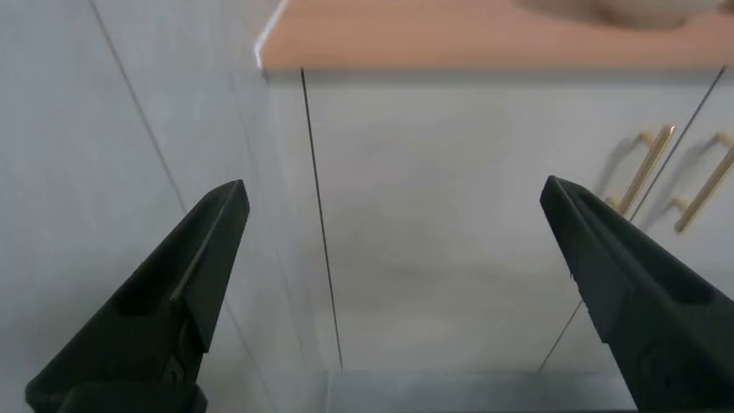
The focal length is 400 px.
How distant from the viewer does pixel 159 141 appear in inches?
8.66

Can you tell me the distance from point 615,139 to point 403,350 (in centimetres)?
52.3

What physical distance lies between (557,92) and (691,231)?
0.29 meters

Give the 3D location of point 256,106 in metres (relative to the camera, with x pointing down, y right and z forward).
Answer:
(-0.091, -0.101, 0.367)

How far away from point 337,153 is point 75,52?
0.968ft

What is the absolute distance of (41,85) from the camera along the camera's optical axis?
147 millimetres

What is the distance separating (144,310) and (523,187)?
44.8cm

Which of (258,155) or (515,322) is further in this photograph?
(515,322)

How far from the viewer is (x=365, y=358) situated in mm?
790

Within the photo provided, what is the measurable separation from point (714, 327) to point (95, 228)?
8.30 inches

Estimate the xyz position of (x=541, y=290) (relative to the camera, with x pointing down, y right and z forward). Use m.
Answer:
(0.127, 0.264, 0.603)

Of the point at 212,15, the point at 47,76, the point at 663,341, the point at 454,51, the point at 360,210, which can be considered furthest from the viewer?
the point at 360,210

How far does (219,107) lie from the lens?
11.48 inches

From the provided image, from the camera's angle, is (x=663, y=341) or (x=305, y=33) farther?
(x=305, y=33)

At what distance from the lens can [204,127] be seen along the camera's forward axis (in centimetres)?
27.0

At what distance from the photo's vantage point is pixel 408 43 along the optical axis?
1.242 ft

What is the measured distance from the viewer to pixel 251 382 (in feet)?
1.29

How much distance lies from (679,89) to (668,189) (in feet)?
0.44

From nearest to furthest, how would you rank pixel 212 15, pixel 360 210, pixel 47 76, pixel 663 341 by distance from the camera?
pixel 663 341 → pixel 47 76 → pixel 212 15 → pixel 360 210

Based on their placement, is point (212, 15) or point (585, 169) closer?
point (212, 15)

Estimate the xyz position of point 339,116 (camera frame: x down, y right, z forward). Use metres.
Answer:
(-0.092, -0.028, 0.411)

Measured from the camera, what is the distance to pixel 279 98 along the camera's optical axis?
40.1cm

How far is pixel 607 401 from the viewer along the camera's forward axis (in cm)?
78.1
